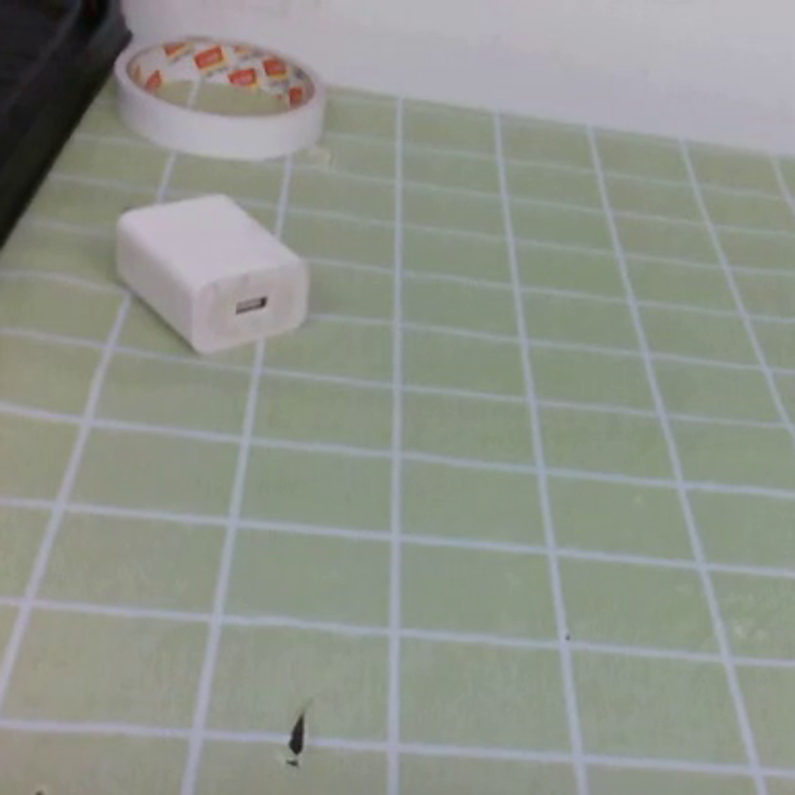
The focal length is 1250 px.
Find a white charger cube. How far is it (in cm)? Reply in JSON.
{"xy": [195, 257], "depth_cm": 42.9}
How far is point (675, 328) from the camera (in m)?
0.51
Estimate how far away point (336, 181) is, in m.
0.55
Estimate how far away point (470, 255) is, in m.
0.53
